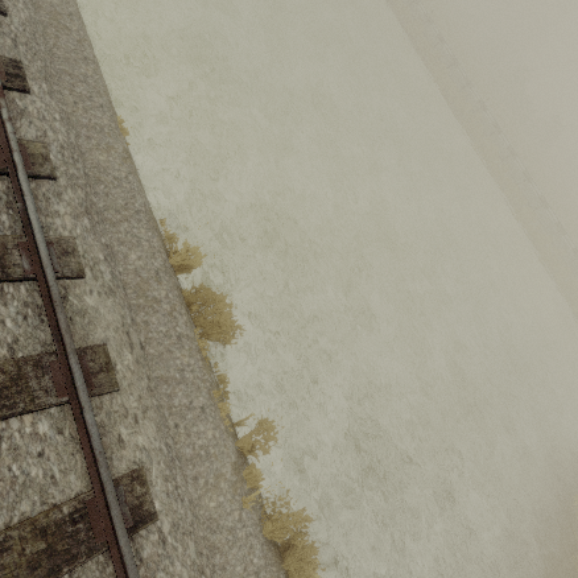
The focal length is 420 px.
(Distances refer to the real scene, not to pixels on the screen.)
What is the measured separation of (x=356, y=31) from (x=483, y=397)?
19793 millimetres

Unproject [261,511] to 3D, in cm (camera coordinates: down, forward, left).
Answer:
(292, 552, 38)

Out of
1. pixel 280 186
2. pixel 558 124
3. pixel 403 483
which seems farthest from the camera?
pixel 558 124

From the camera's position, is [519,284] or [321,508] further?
[519,284]

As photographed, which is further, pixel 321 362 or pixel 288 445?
pixel 321 362

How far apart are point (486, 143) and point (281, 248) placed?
2572cm

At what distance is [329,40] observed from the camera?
19.5 m

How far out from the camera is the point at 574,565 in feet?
39.9

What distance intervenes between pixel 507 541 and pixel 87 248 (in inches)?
444

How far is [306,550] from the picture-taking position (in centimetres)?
565

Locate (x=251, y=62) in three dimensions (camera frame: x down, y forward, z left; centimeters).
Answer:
(-720, 1343, 127)

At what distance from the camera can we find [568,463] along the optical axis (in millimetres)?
15197

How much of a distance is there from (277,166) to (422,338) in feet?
20.7

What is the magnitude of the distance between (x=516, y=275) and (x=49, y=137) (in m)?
22.5

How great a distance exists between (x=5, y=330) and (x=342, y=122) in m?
14.7

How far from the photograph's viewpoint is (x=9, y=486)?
3.47m

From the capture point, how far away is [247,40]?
550 inches

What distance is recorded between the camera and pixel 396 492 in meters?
8.62

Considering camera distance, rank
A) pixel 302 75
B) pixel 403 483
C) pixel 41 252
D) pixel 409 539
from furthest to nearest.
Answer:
pixel 302 75 → pixel 403 483 → pixel 409 539 → pixel 41 252

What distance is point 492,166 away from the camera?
28.5 meters

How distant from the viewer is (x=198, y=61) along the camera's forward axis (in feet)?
37.0
